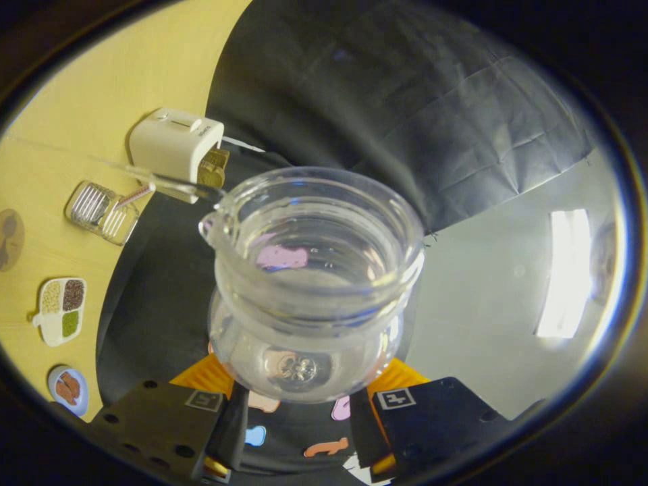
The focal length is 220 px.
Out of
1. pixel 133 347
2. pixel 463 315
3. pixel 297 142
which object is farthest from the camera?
pixel 463 315

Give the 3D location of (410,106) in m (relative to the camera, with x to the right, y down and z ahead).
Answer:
(0.328, -0.564, 0.606)

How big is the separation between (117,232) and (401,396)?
22.68 inches

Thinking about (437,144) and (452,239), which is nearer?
(437,144)

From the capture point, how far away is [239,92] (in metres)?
0.581

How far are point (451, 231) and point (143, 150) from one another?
1.588 meters

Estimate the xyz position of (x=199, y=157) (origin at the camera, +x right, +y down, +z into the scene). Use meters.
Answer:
(-0.216, -0.179, 0.323)

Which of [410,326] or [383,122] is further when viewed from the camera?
[410,326]

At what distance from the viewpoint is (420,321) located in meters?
1.220

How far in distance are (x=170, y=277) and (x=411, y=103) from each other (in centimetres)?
106.1

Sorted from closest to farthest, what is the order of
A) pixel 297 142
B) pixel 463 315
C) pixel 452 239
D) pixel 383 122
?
pixel 383 122 < pixel 297 142 < pixel 463 315 < pixel 452 239

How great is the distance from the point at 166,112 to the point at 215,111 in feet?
1.661

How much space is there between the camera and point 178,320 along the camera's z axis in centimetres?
52.5

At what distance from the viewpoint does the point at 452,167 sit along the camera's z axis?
32.54 inches

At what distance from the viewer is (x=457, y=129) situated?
25.31 inches

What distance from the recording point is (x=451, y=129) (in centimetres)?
65.4

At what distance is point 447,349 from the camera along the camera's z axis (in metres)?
1.039

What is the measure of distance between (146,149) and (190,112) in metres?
0.253

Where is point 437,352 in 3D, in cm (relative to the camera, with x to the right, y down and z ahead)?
(71.2, 74.5, 106.3)

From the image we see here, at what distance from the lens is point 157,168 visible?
0.312 metres

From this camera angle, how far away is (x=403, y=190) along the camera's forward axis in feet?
3.271

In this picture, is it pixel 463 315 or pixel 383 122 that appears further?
pixel 463 315

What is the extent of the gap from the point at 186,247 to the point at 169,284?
152 millimetres
